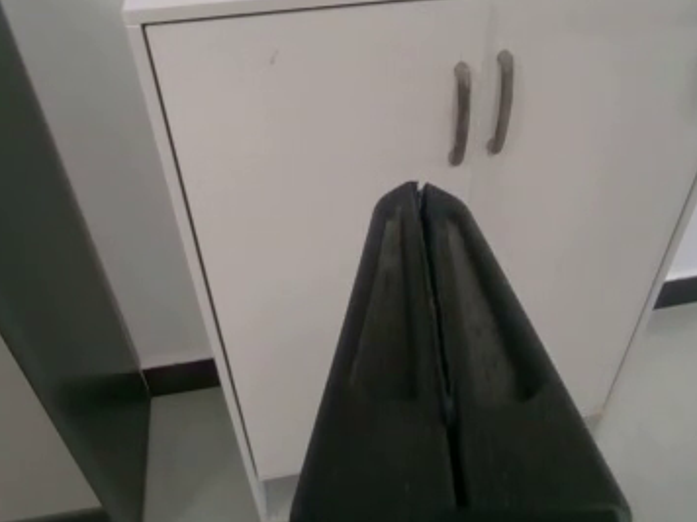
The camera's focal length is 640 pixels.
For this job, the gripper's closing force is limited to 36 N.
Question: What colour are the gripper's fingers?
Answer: The gripper's fingers are black.

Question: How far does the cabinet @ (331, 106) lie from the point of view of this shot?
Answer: 19.8 inches

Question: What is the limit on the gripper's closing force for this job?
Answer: The gripper's closing force is limited to 36 N.

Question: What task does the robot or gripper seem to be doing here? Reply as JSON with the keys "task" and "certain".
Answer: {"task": "approaching a closed two-door cabinet, possibly to open it", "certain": false}

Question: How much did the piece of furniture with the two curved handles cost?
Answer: I can't tell what it cost, because the photo doesn't show its price.

